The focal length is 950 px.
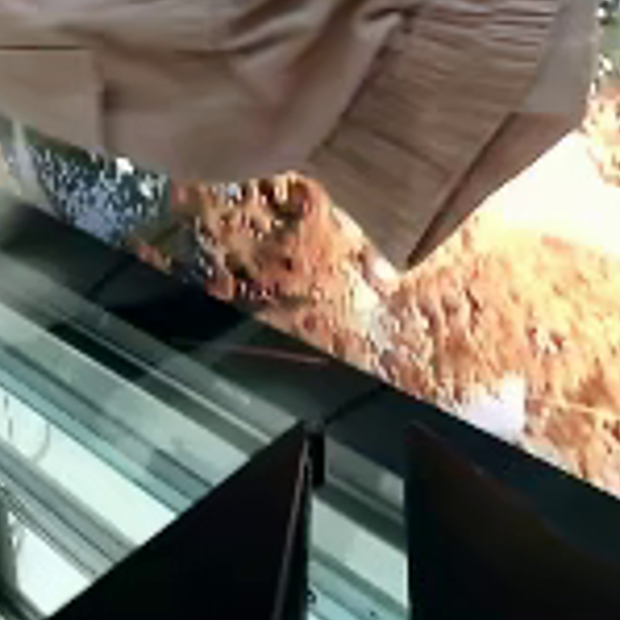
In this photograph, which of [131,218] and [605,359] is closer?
[605,359]

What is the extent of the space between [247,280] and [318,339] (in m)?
0.036

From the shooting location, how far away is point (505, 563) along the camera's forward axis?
11.3 centimetres

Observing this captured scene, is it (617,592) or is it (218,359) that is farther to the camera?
(218,359)

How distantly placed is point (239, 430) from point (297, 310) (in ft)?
0.228

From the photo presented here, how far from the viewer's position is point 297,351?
0.355 meters

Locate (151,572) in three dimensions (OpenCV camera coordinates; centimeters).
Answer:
(-1.8, 3.0, 10.8)

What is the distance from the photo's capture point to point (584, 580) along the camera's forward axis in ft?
0.360

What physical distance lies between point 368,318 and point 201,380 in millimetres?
96

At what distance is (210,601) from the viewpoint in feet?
0.335

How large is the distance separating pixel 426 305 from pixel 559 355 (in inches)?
1.79

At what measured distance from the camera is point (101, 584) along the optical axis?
0.346 ft

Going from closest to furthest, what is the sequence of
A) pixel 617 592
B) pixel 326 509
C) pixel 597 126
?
pixel 617 592 < pixel 597 126 < pixel 326 509

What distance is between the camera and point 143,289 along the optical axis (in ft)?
1.306

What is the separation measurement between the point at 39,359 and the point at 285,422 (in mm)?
155

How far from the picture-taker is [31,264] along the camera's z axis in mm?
443

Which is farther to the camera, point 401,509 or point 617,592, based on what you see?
point 401,509

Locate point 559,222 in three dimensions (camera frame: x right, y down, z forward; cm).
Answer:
(7.0, -2.4, 27.4)

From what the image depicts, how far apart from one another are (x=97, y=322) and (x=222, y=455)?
3.34 inches

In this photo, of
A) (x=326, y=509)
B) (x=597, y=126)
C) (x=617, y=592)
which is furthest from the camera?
(x=326, y=509)

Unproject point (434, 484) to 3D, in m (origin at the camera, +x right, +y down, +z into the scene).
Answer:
(0.018, 0.025, 0.137)

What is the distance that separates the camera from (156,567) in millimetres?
109

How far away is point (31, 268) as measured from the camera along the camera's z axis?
0.444 m
